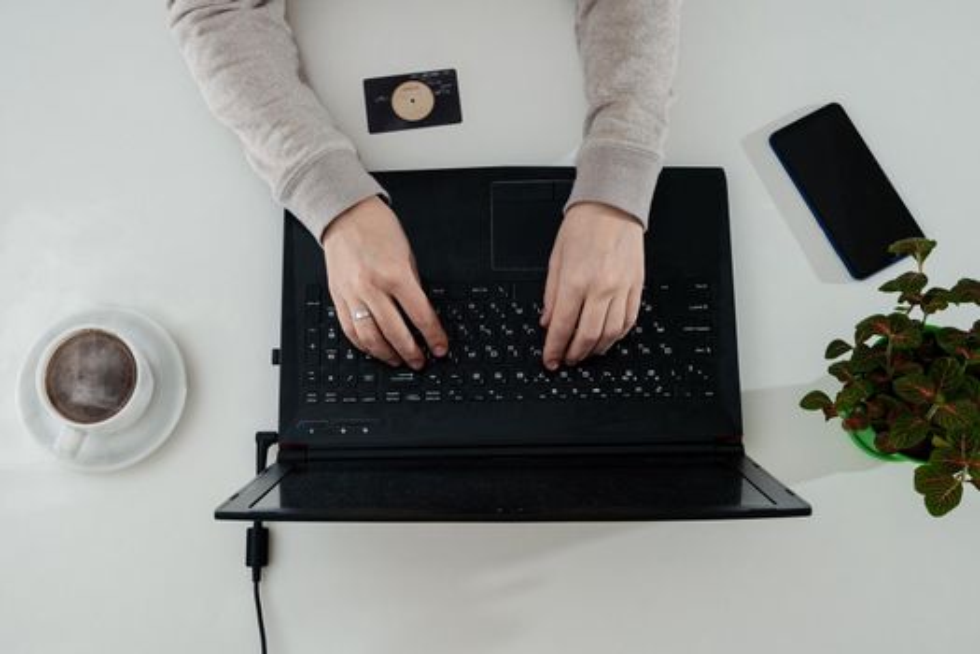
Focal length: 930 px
Physically, the laptop keyboard seen at (518, 352) is about thirty-five centimetres in length.
The estimated width of the black smartphone seen at (844, 189) is seven centimetres.
In reality, the white saucer seen at (144, 426) is fifteen centimetres wide.
Between the black smartphone seen at (844, 189) and the laptop hinge seen at (503, 451), the bigger item is the laptop hinge.
